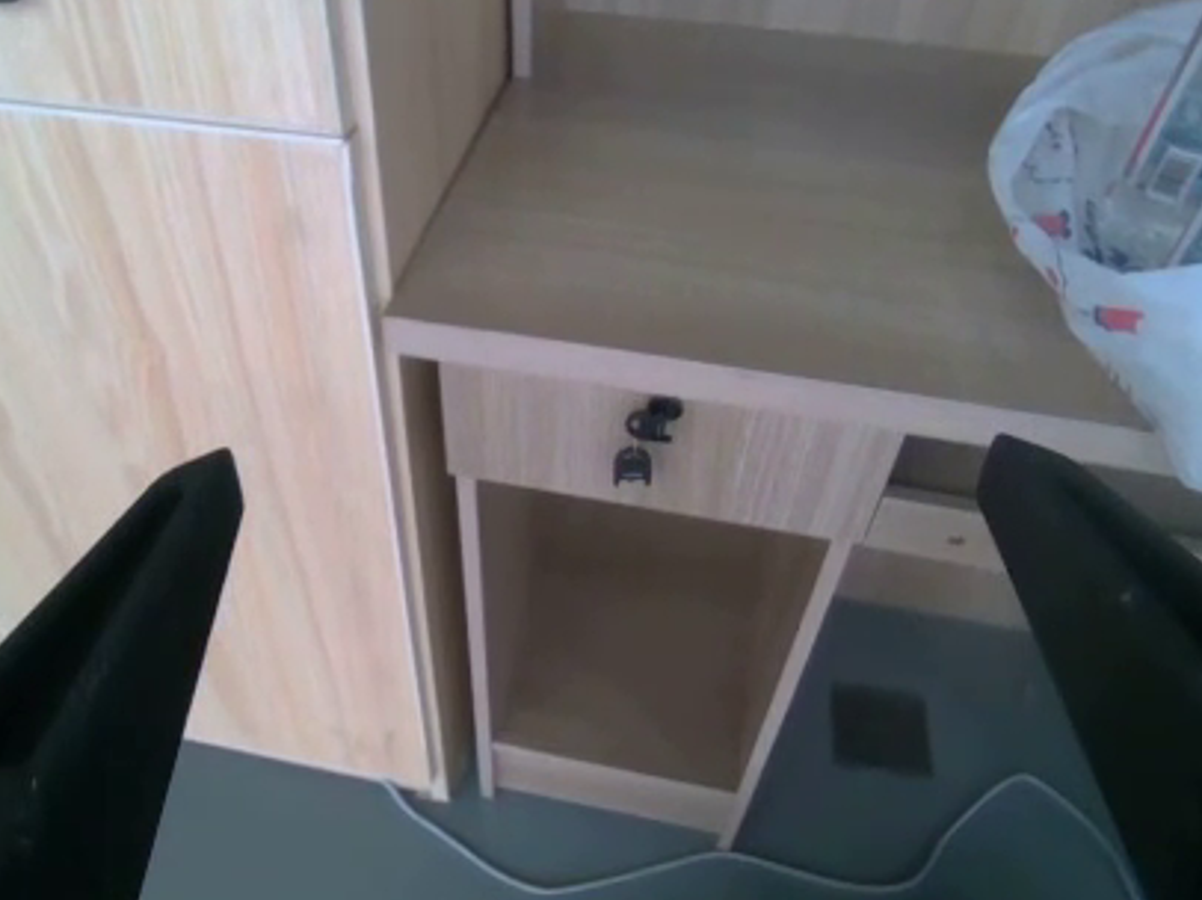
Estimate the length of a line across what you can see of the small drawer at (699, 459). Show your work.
Real size: about 25.8 cm
Edge pixels: (446, 420), (879, 487)
Size in the image = sqrt((879 - 446)^2 + (487 - 420)^2) = 438 px
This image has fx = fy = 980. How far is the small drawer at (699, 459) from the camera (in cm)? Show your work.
Distance from the camera = focal length * real size / size in the image = 980 * 25.8 / 438 = 57.7 cm
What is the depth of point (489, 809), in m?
1.00
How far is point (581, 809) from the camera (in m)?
1.00
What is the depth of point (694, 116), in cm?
67.6
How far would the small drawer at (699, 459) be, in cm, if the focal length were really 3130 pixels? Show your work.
Distance from the camera = focal length * real size / size in the image = 3130 * 25.8 / 438 = 184.4 cm
